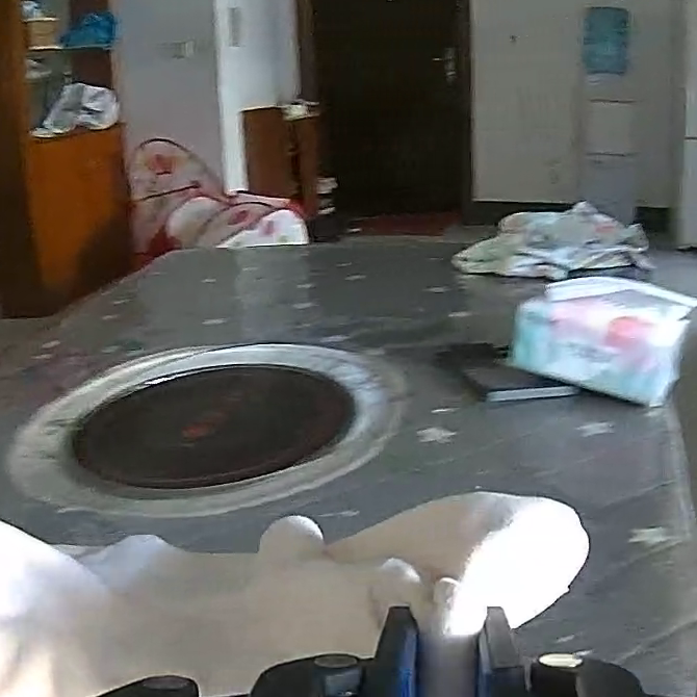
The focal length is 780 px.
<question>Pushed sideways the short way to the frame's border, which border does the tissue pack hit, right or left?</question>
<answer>Right</answer>
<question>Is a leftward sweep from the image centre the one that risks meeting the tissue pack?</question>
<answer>No</answer>
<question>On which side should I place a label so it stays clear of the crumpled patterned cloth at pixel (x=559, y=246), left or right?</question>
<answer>Left</answer>
